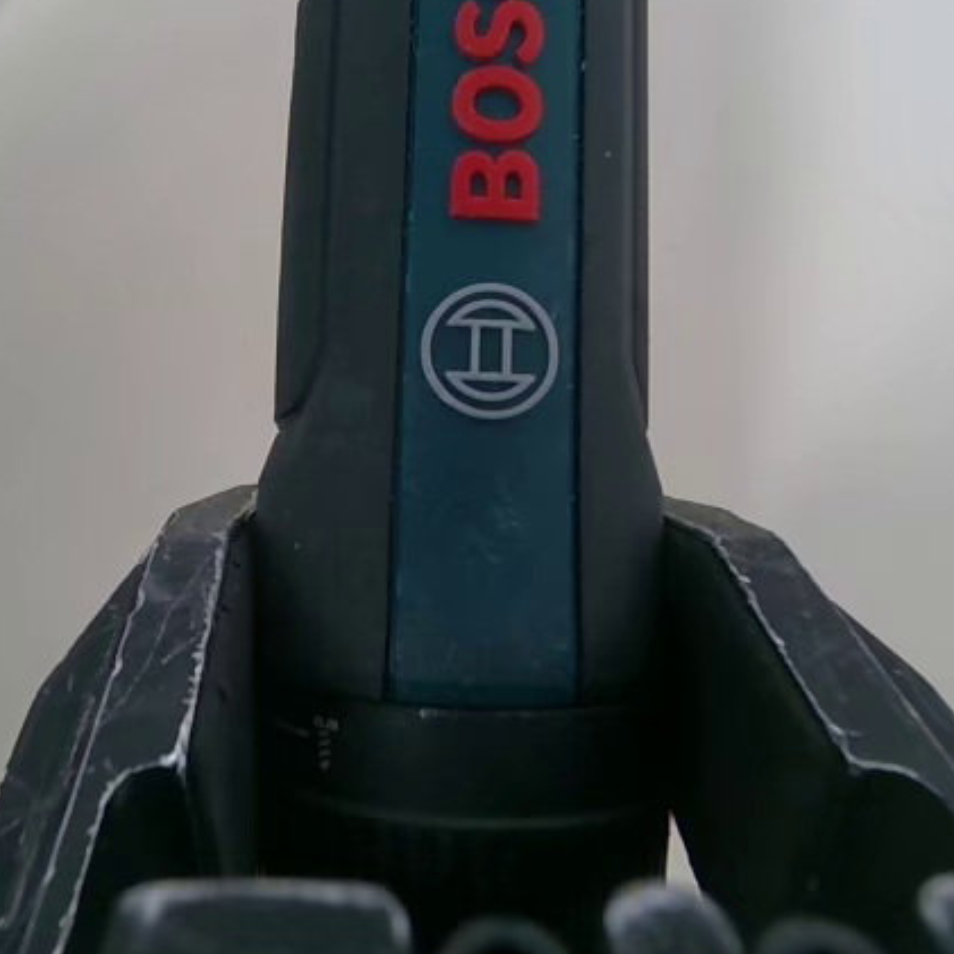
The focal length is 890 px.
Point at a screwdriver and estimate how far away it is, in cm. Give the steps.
Location: (458, 510)
Edge pixels: (278, 409), (645, 403)
Size in the image = √((645 - 278)² + (409 - 403)²) = 367 px
Physical size ≈ 3.2 cm
Distance = focal length × physical size / size in the image = 890 × 3.2 / 367 = 7.8 cm
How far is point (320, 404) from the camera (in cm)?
7.6
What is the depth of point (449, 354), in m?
0.07
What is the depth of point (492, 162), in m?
0.08
